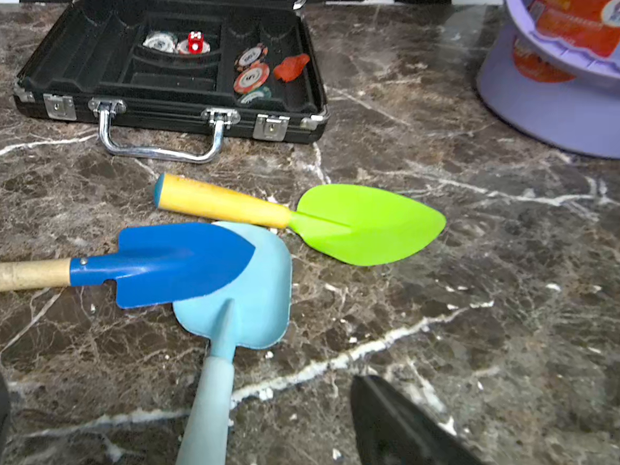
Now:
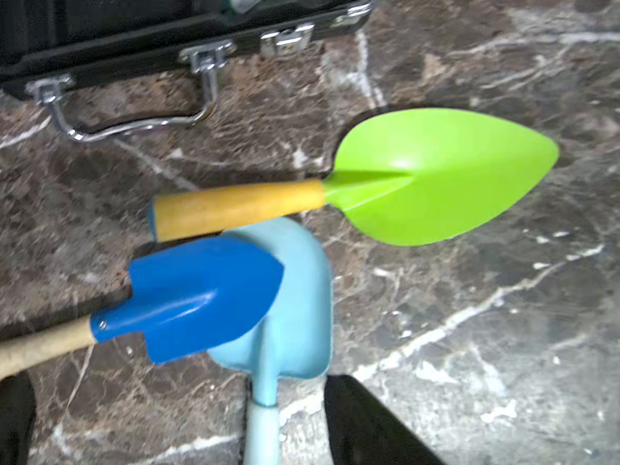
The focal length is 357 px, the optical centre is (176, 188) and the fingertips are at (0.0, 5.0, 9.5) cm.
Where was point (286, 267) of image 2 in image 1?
[255, 256]
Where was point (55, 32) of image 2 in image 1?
[120, 88]
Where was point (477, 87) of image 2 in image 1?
[392, 190]
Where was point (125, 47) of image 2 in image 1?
[168, 97]
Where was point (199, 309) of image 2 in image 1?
[176, 269]
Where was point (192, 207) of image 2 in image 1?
[193, 187]
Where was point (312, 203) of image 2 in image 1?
[282, 220]
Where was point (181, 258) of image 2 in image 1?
[170, 230]
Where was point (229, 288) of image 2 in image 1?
[206, 257]
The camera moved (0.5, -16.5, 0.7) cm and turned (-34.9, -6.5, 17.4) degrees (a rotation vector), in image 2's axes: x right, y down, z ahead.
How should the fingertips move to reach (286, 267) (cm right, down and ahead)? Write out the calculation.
In image 1: (255, 256)
Lens distortion: small
With the camera's turn undone = (255, 256) rotated by (34.9, 6.5, -17.4) degrees = (292, -10)
Shift in y = -10 - 267 = -277 px
Pixels from centre = -10 - 188 = -198 px
Depth = (focal length × move down - pixels from centre × move ahead) / shift = (357 × (-16.5) - (-198) × 0.7) / (-277) = (-5890.5 - (-138.6)) / (-277) = -5751.9 / (-277) = 20.8 cm
Right of the camera ≈ 6.4 cm
Down from the camera ≈ 4.3 cm
Offset = (right, down, depth) - fingertips = (6.4, 4.3, 20.8) - (0.0, 5.0, 9.5) = (6.4, -0.7, 11.3) cm
Between the fingers? no
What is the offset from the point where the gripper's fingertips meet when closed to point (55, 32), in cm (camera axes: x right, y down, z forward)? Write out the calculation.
In image 1: (120, 88)
Lens distortion: small
With the camera's turn undone = (120, 88) rotated by (34.9, 6.5, -17.4) degrees = (62, -202)
Shift in y = -202 - 32 = -234 px
Pixels from centre = -202 - 188 = -390 px
Depth = (focal length × move down - pixels from centre × move ahead) / shift = (357 × (-16.5) - (-390) × 0.7) / (-234) = (-5890.5 - (-273)) / (-234) = -5617.5 / (-234) = 24.0 cm
Right of the camera ≈ -8.1 cm
Down from the camera ≈ -9.8 cm
Offset = (right, down, depth) - fingertips = (-8.1, -9.8, 24.0) - (0.0, 5.0, 9.5) = (-8.1, -14.8, 14.5) cm
Between the fingers? no
